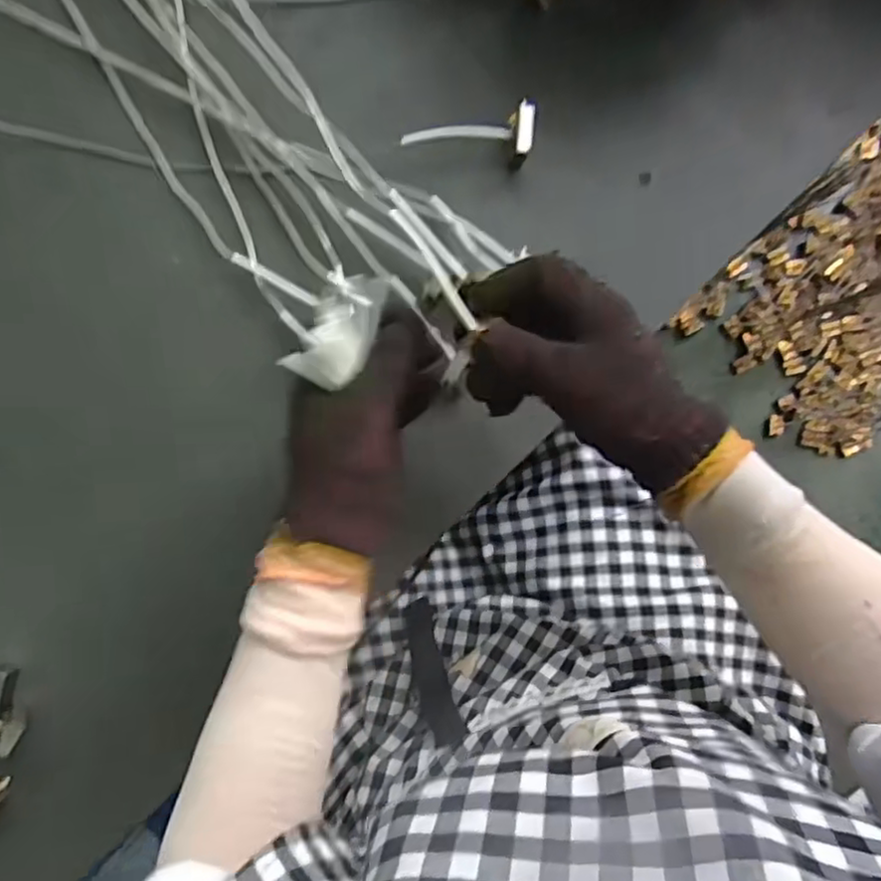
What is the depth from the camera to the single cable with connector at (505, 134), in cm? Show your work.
Opposite edges: (401, 146), (536, 107)
Real size across the line of sight ~ 10.4 cm
Apparent size = sqrt((536 - 401)**2 + (146 - 107)**2) = 141 px
Focal length ~ 680 px
Depth = focal length * real size / apparent size = 680 * 10.4 / 141 = 50.2 cm
